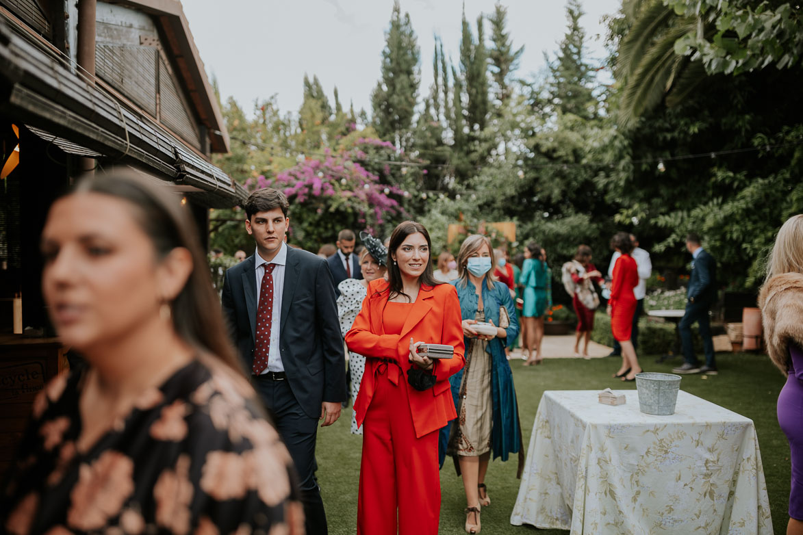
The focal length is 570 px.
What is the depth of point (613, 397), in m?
3.553
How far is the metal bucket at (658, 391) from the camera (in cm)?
326.4
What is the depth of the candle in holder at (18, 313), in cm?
469.9
